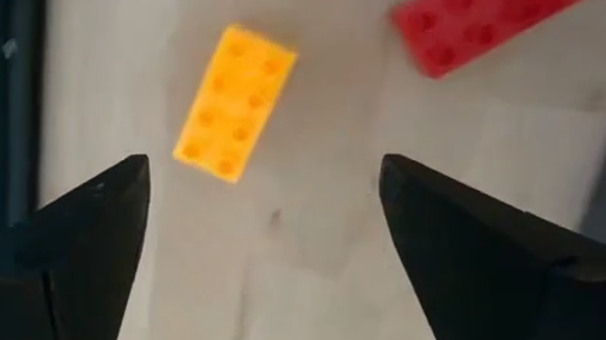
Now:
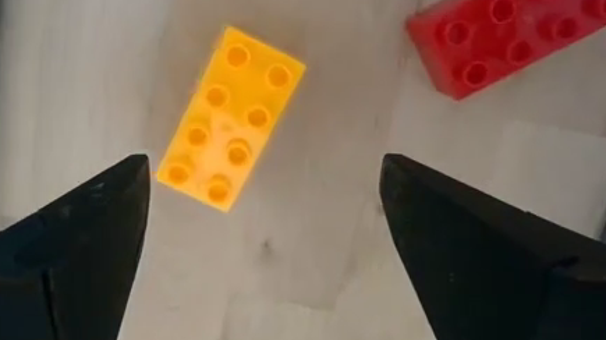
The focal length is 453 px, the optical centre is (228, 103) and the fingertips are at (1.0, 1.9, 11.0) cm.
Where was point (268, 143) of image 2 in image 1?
[267, 121]
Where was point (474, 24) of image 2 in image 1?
[441, 12]
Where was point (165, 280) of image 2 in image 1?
[183, 248]
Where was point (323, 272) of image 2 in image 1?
[328, 239]
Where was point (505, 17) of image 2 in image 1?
[468, 5]
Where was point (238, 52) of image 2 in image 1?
[237, 47]
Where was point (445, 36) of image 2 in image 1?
[417, 24]
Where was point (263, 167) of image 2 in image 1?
[265, 142]
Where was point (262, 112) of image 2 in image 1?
[258, 96]
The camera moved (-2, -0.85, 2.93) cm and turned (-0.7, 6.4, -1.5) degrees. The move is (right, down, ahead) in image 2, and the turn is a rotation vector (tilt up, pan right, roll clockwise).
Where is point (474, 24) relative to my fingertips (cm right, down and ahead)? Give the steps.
In image 1: (441, 12)
Lens distortion: small
With the camera's turn undone = (441, 12) rotated by (0.7, -6.4, 1.5) degrees = (385, 15)
Shift in x = 385 - 474 = -89 px
Pixels from centre = 385 - 228 = 157 px
Depth = (focal length · move right - pixels from centre · move ahead) / shift = (453 · (-2) - 157 · 2.93) / (-89) = (-906 - 460.01) / (-89) = -1366.01 / (-89) = 15.3 cm
Right of the camera = (x - centre x) · depth / focal length = (474 - 228) · 15.3 / 453 = 8.3 cm
Down from the camera = (y - centre y) · depth / focal length = (24 - 103) · 15.3 / 453 = -2.7 cm
From the fingertips = (right, down, depth) - fingertips = (8.3, -2.7, 15.3) - (1.0, 1.9, 11.0) = (7.3, -4.6, 4.3) cm
Would the fingertips close on that exact spot? no
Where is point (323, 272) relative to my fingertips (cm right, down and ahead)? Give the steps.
In image 1: (328, 239)
Lens distortion: small
With the camera's turn undone = (328, 239) rotated by (0.7, -6.4, 1.5) degrees = (272, 233)
Shift in x = 272 - 323 = -51 px
Pixels from centre = 272 - 228 = 44 px
Depth = (focal length · move right - pixels from centre · move ahead) / shift = (453 · (-2) - 44 · 2.93) / (-51) = (-906 - 128.92) / (-51) = -1034.92 / (-51) = 20.3 cm
Right of the camera = (x - centre x) · depth / focal length = (323 - 228) · 20.3 / 453 = 4.3 cm
Down from the camera = (y - centre y) · depth / focal length = (272 - 103) · 20.3 / 453 = 7.6 cm
From the fingertips = (right, down, depth) - fingertips = (4.3, 7.6, 20.3) - (1.0, 1.9, 11.0) = (3.3, 5.7, 9.3) cm
Would the fingertips close on that exact spot? no
